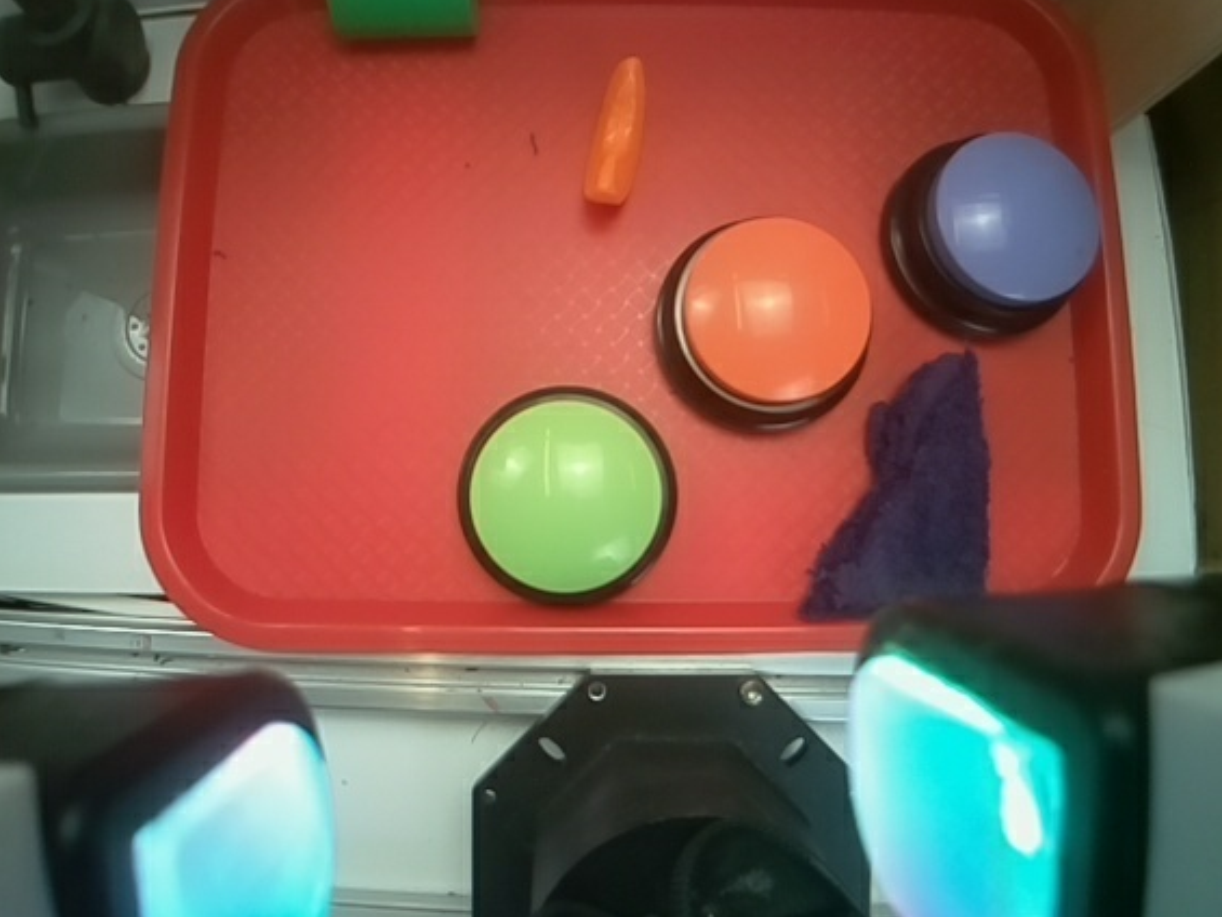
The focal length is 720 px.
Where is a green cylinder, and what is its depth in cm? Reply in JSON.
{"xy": [403, 1], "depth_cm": 28.7}
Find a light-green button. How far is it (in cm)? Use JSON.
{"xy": [565, 494], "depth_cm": 25.7}
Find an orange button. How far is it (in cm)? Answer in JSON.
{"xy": [773, 314], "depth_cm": 26.4}
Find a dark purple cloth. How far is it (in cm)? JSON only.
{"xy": [911, 489], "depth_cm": 27.4}
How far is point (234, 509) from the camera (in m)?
0.289
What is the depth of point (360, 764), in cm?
28.2
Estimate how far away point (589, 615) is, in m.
0.282
